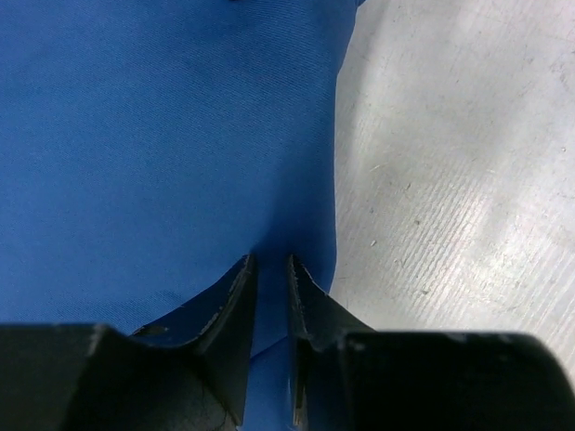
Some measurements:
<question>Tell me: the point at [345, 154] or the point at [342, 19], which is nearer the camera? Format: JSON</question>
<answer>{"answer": "point at [342, 19]"}</answer>
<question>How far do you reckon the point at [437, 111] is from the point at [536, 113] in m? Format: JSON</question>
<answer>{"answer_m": 0.047}</answer>
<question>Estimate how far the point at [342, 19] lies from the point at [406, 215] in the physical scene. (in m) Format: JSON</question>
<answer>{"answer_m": 0.102}</answer>
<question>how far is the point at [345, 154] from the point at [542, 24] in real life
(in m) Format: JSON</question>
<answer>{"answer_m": 0.109}</answer>
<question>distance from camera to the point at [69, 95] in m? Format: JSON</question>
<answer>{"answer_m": 0.150}</answer>
